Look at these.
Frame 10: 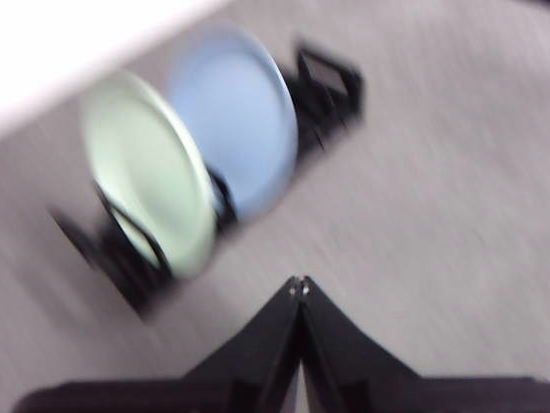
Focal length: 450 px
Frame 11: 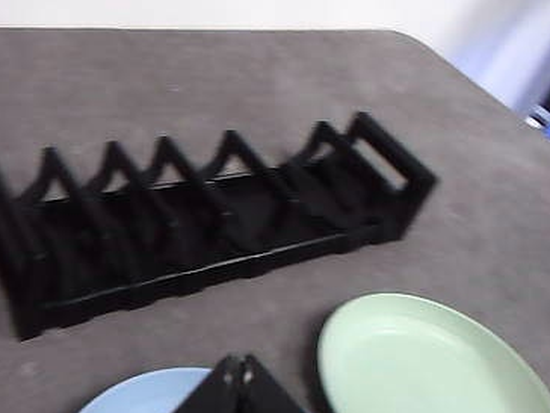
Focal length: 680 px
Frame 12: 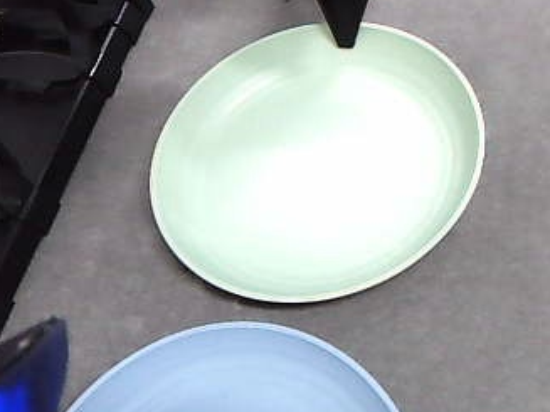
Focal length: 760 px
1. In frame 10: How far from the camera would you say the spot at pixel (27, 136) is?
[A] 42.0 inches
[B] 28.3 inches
[B] 28.3 inches
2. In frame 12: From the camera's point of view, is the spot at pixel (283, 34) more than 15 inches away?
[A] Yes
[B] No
[A] Yes
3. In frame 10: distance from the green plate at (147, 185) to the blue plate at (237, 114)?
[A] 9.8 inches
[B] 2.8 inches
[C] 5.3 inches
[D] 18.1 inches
[C] 5.3 inches
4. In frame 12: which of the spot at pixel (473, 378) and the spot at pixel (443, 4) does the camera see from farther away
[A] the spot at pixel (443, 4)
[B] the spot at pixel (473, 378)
[A] the spot at pixel (443, 4)
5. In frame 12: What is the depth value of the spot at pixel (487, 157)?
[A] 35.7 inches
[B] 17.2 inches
[B] 17.2 inches
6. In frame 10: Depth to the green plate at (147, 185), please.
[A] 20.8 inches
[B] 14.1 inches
[A] 20.8 inches
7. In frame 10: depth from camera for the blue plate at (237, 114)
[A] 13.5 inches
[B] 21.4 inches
[B] 21.4 inches
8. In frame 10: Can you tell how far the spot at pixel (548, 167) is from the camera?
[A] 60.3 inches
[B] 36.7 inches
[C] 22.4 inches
[C] 22.4 inches
